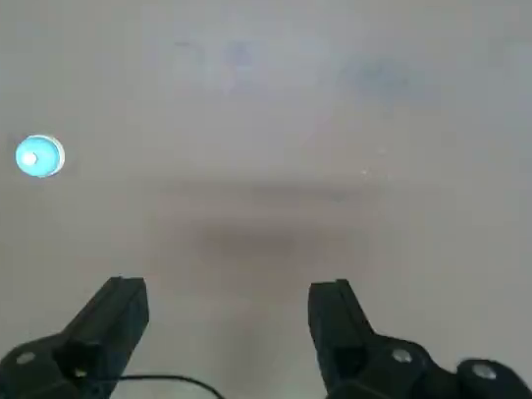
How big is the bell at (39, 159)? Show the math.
Real size: about 6.2 cm
Endpoints: (39, 135), (39, 177)
Size in pixels = 177 - 135 = 42 px
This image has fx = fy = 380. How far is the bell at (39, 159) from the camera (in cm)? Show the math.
Depth = focal length * real size / size in pixels = 380 * 6.2 / 42 = 56.1 cm
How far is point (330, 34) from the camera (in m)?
0.551
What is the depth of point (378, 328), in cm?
62.2
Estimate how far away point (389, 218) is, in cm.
59.4
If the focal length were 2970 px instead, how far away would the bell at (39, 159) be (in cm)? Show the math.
Depth = focal length * real size / size in pixels = 2970 * 6.2 / 42 = 438.4 cm
